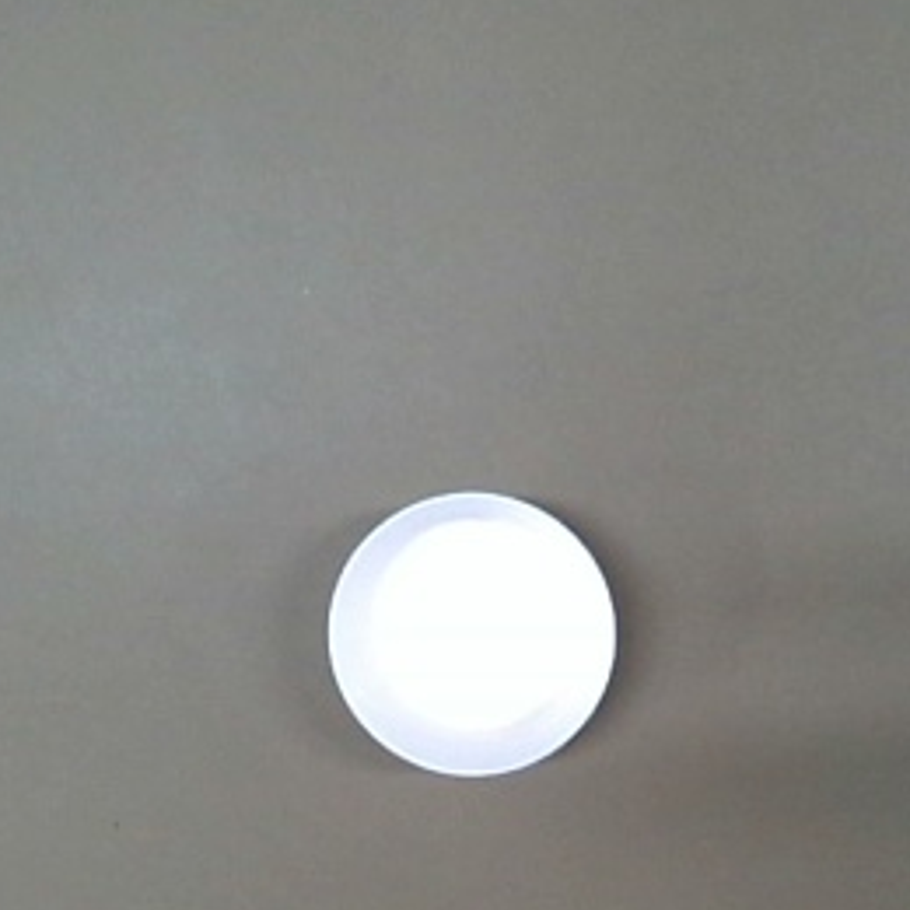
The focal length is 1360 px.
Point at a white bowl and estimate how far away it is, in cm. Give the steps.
Pixel: (474, 635)
Edge pixels: (327, 635), (617, 635)
Size in the image = 617 - 327 = 290 px
Actual size ≈ 12.7 cm
Depth = focal length · actual size / size in the image = 1360 · 12.7 / 290 = 59.6 cm
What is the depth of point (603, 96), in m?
0.580
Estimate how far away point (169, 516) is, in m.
0.605
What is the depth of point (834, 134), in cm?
57.8
